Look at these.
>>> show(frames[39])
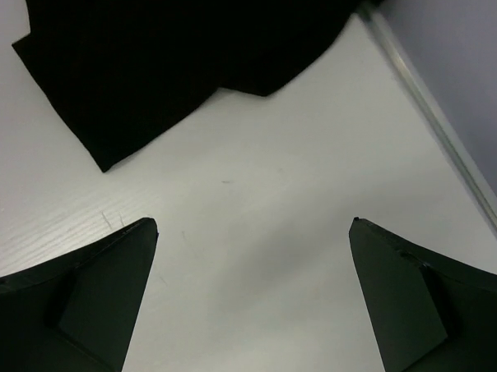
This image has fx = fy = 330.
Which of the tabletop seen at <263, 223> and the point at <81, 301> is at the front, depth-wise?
The point at <81, 301>
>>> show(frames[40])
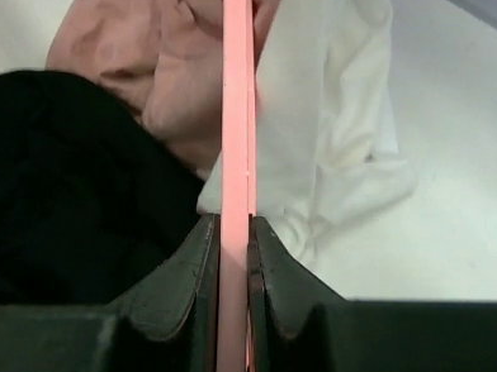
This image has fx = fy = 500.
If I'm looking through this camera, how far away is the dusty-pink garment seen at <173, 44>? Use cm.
42.1 centimeters
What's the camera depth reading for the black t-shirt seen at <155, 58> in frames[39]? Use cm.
26.7 centimeters
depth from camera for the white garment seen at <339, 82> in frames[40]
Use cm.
45.3 centimeters
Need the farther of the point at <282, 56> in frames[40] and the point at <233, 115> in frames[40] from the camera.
The point at <282, 56> in frames[40]
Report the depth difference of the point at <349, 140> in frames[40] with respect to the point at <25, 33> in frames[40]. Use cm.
-8.0 centimeters
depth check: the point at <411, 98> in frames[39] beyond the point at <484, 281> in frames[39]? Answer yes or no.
Yes
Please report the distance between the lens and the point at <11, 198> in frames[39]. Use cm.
25.8 centimeters
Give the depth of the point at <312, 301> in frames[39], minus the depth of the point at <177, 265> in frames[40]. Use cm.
16.2 centimeters
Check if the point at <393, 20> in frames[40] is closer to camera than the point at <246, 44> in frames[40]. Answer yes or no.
No
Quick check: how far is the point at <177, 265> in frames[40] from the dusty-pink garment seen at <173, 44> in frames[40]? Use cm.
35.1 centimeters
